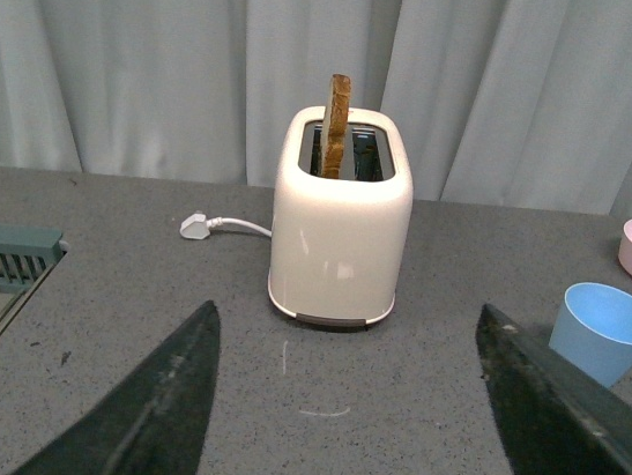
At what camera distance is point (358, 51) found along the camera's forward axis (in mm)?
604

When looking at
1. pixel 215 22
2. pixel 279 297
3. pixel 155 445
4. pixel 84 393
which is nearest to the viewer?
pixel 155 445

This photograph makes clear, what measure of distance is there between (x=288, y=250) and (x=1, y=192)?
0.515 meters

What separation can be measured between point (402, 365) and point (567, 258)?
327 mm

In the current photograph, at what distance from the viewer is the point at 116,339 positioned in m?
0.451

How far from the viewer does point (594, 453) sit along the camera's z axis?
0.067 m

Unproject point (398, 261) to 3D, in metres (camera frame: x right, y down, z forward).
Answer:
(0.079, 0.023, 0.453)

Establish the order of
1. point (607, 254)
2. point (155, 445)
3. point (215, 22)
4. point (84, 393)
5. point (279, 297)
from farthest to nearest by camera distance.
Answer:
point (607, 254)
point (215, 22)
point (279, 297)
point (84, 393)
point (155, 445)

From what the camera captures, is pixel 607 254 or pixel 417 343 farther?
pixel 607 254

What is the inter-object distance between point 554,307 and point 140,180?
0.613m

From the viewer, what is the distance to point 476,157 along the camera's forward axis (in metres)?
0.683

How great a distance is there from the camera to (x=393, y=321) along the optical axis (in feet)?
1.647

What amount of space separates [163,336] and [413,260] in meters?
0.319

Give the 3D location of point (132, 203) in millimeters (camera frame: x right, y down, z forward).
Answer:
(-270, -49, 668)

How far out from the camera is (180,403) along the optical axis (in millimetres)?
75

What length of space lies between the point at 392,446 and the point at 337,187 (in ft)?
0.721

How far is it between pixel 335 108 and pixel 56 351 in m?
0.347

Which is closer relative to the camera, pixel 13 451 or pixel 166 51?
pixel 13 451

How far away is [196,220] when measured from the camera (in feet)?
1.938

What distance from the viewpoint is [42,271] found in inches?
23.18

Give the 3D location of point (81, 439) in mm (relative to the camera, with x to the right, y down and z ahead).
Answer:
(-32, 27, 61)

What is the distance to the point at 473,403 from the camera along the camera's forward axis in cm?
42.2

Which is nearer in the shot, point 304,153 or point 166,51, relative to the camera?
point 304,153
